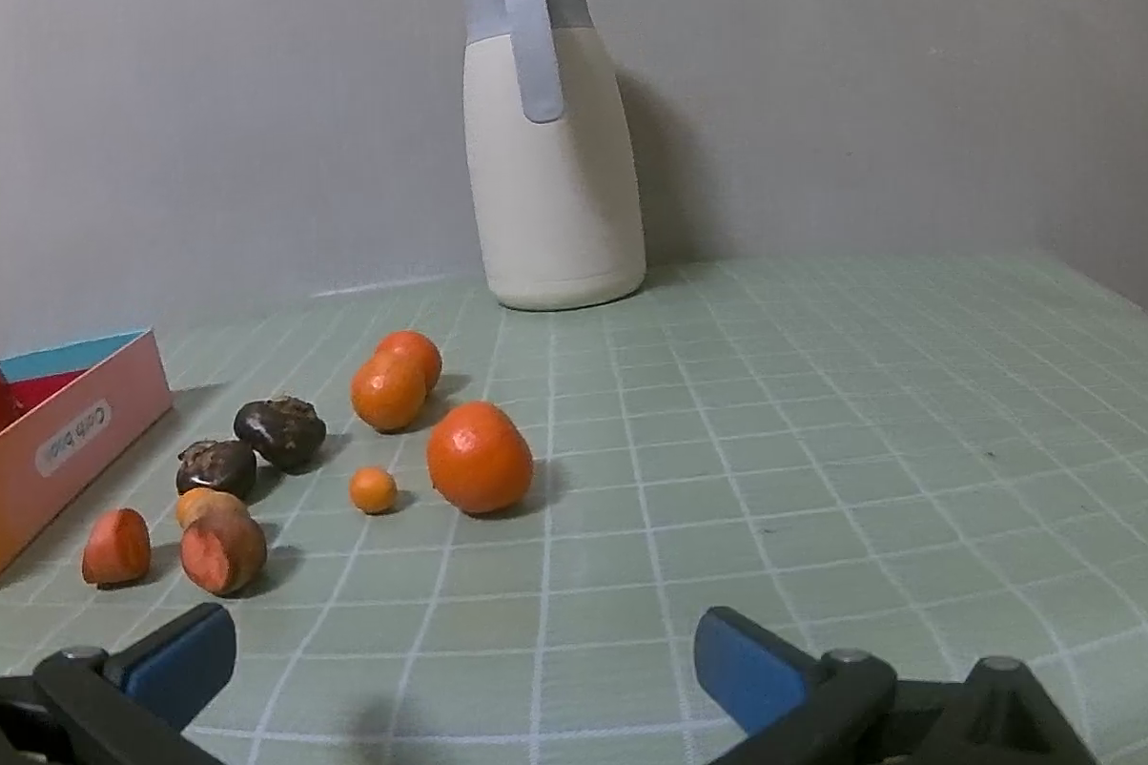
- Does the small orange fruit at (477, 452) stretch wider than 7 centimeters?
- No
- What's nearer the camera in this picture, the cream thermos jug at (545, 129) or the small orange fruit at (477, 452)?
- It's the small orange fruit.
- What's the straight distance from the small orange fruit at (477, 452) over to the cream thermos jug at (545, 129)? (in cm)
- Around 31.5 centimeters, point to point.
